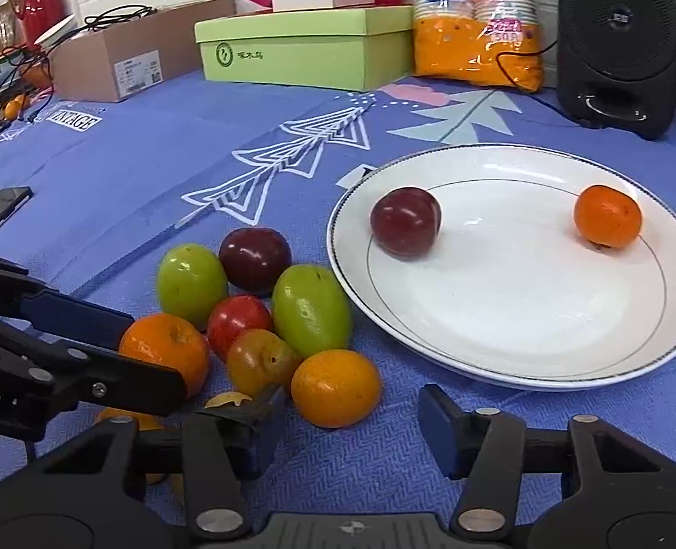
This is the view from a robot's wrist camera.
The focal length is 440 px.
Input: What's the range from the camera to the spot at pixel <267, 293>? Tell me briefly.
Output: 22.6 centimetres, roughly.
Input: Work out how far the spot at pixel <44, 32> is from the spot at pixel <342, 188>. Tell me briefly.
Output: Estimated: 126.1 centimetres.
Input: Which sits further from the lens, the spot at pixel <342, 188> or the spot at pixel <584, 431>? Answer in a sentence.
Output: The spot at pixel <342, 188> is further away.
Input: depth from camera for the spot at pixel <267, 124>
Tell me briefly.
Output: Approximately 39.8 centimetres.
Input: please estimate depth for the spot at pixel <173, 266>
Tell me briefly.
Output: 19.7 centimetres from the camera.
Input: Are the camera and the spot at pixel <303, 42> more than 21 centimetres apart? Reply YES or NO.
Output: YES
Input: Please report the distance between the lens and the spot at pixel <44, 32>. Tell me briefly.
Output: Roughly 94.9 centimetres.
